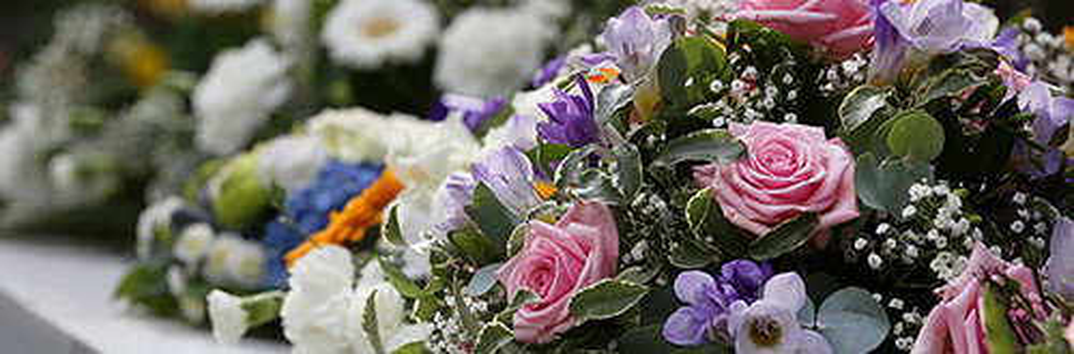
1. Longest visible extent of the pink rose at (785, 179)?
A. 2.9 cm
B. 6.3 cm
B
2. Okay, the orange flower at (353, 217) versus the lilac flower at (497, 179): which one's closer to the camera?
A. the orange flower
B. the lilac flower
B
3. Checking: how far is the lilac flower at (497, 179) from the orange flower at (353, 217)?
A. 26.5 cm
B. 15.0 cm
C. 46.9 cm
A
